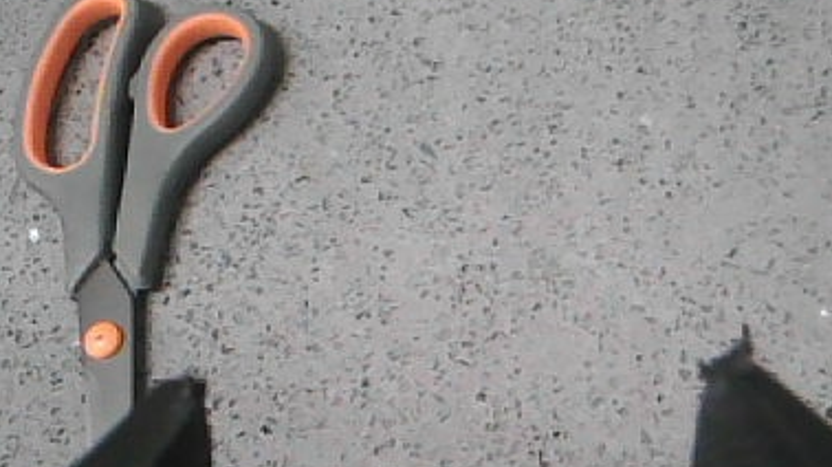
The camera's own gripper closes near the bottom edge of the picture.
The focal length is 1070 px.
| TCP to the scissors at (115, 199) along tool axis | 7.4 inches |
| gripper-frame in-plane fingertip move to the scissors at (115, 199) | 3.8 inches to the left; 2.0 inches down |
